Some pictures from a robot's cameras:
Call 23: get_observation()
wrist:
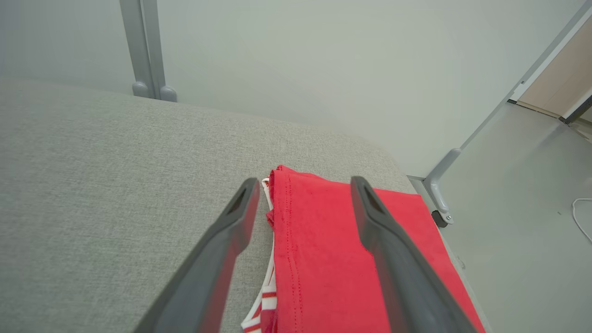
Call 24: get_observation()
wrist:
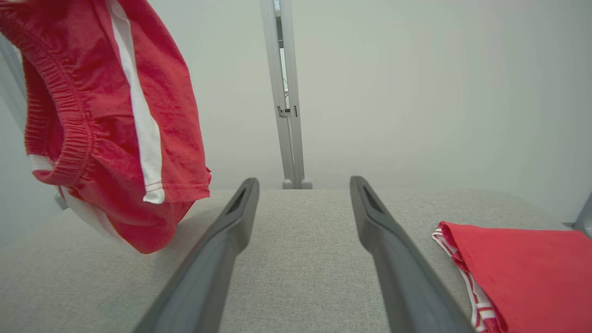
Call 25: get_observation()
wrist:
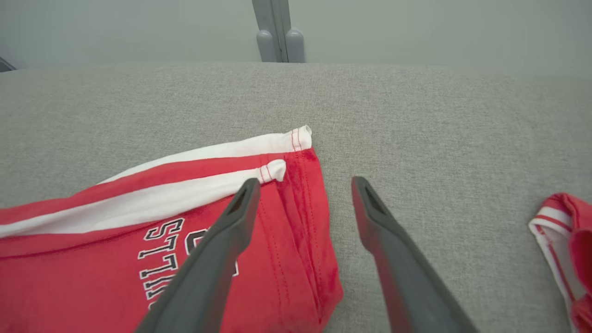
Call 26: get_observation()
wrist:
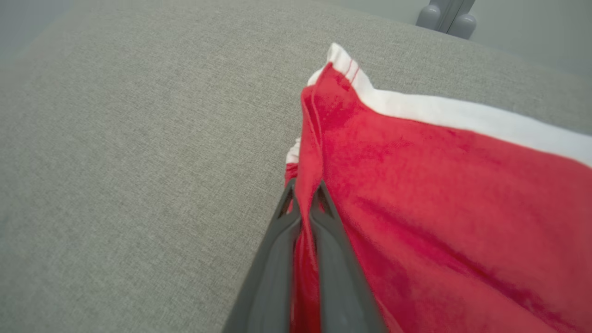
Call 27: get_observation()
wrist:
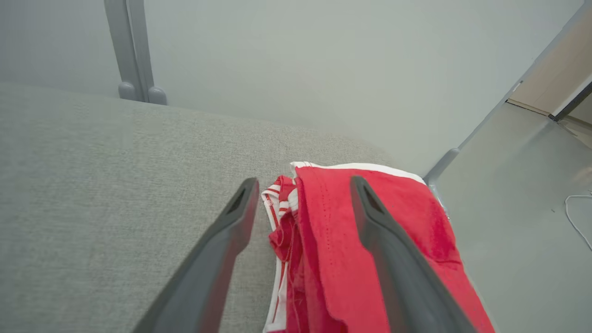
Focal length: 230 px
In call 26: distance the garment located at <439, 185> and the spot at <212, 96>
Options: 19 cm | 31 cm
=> 19 cm
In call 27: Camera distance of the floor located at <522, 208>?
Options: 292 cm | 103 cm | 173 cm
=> 103 cm
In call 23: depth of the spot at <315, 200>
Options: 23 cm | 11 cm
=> 23 cm
